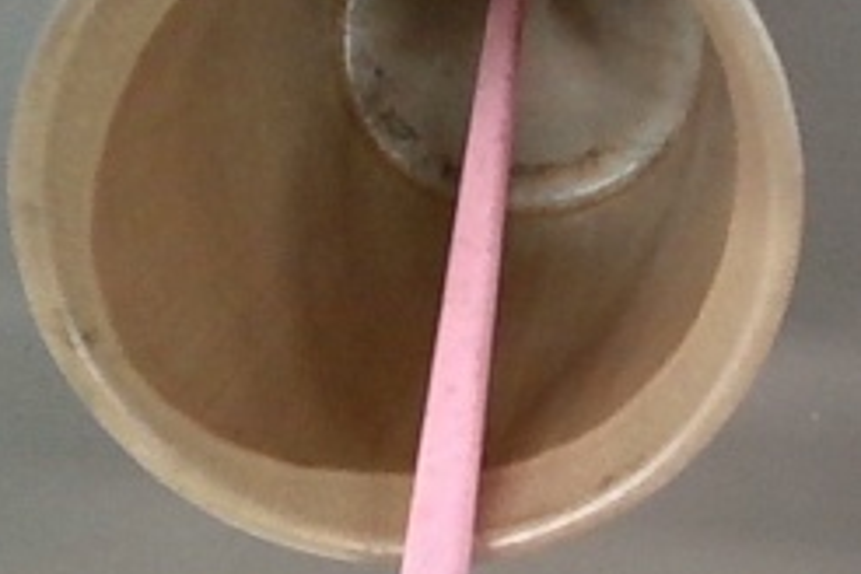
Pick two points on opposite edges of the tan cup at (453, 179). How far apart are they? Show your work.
Actual size ~ 8.1 cm
Opposite edges: (12, 207), (798, 158)
Apparent size = sqrt((798 - 12)**2 + (207 - 158)**2) = 788 px
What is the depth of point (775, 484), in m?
0.290
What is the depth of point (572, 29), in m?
0.246
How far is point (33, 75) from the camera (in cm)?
13.5
